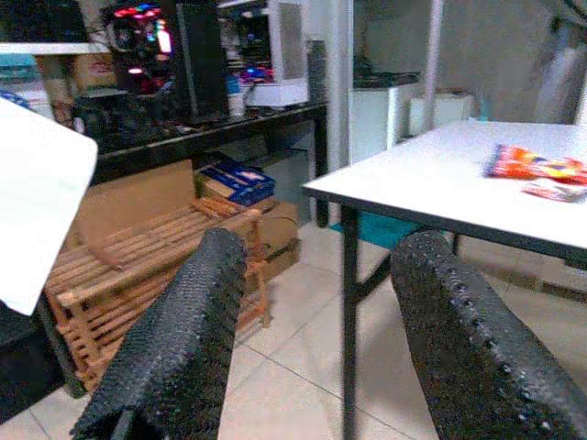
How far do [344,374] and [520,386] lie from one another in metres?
0.748

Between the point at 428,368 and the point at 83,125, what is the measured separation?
48.28 inches

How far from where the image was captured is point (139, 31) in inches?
52.04

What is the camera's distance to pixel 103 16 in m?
1.315

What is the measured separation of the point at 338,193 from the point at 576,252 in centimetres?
29.6

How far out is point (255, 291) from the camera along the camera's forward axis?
1.343m

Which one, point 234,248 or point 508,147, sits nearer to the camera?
point 234,248

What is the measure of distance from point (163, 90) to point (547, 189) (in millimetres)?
1174

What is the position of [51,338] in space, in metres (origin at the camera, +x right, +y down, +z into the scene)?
(-0.629, 0.320, 0.963)

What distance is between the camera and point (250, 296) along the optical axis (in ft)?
4.353

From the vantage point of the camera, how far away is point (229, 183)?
4.374 ft

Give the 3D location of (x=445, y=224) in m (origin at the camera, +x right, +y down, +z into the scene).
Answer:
(0.190, 0.009, 0.453)

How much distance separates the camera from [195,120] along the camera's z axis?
122.2 cm

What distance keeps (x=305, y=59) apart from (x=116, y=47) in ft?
2.369

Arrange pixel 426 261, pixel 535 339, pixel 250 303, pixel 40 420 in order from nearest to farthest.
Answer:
1. pixel 535 339
2. pixel 426 261
3. pixel 40 420
4. pixel 250 303

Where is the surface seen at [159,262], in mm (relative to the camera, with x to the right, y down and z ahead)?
(-321, 111, 889)

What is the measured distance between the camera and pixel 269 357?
1.153m

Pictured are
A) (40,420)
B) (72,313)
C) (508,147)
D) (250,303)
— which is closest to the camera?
(508,147)

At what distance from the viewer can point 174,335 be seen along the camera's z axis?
2.39 inches

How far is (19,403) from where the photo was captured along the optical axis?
99.9 centimetres
